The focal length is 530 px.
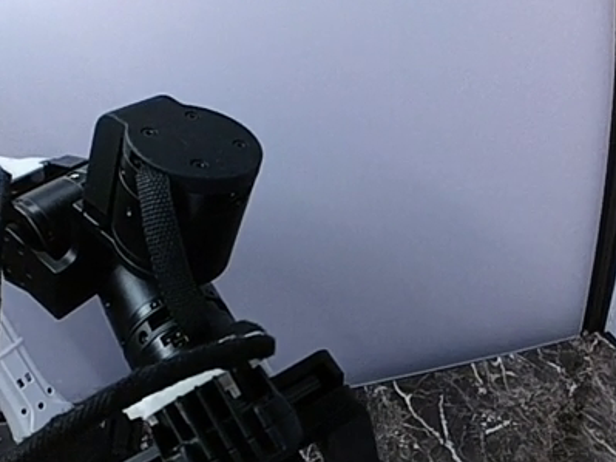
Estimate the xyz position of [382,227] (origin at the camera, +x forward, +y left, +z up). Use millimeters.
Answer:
(671, -94, 4)

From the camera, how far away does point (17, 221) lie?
0.24 m

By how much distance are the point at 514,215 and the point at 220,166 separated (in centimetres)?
59.6

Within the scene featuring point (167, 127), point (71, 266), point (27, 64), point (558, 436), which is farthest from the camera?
point (558, 436)

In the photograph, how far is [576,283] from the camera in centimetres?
76.6

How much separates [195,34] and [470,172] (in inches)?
14.86

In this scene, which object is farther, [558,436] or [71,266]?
[558,436]

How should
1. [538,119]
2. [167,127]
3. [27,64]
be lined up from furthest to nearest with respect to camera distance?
1. [538,119]
2. [27,64]
3. [167,127]

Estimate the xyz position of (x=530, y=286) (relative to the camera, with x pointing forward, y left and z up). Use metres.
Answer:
(0.752, -0.337, -0.080)

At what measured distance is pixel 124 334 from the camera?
0.769ft

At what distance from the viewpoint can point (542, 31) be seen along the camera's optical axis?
1.979 feet

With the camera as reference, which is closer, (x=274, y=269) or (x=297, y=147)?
(x=297, y=147)

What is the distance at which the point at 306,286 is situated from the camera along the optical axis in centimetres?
68.6

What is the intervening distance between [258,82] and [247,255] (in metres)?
0.21

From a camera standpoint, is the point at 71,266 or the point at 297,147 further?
the point at 297,147

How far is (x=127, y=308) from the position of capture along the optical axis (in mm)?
234

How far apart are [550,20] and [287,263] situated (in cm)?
46.5

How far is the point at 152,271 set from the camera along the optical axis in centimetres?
21.7

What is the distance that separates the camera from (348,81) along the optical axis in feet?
1.94

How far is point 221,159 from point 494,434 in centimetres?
54.0

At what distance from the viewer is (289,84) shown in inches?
22.99

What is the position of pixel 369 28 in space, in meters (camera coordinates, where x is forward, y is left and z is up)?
(0.573, -0.068, 0.231)

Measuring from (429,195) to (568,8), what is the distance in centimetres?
31.6
